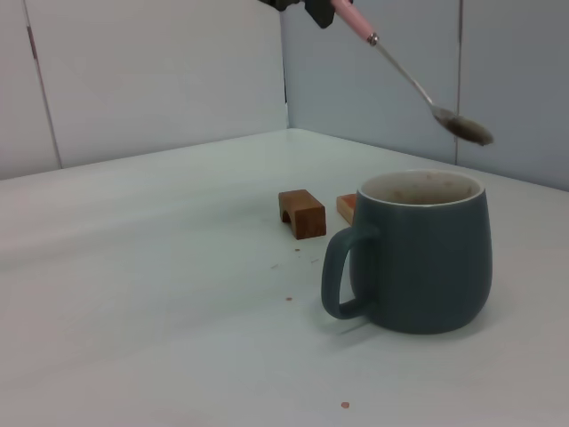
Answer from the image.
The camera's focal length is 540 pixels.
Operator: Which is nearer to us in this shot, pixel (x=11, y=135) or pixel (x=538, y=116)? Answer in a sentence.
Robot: Depth-wise, of pixel (x=11, y=135) and pixel (x=538, y=116), the nearer is pixel (x=538, y=116).
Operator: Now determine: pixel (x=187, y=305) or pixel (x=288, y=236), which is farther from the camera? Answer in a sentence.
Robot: In terms of distance to the camera, between pixel (x=187, y=305) and pixel (x=288, y=236) the larger belongs to pixel (x=288, y=236).
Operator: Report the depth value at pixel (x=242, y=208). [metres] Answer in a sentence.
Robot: The distance from the camera to pixel (x=242, y=208) is 0.604 m.
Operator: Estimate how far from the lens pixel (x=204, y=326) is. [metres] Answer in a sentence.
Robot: The distance from the camera to pixel (x=204, y=326) is 0.373 m.
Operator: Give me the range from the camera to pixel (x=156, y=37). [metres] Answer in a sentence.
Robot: From the viewpoint of this photo, pixel (x=156, y=37) is 0.859 m away.
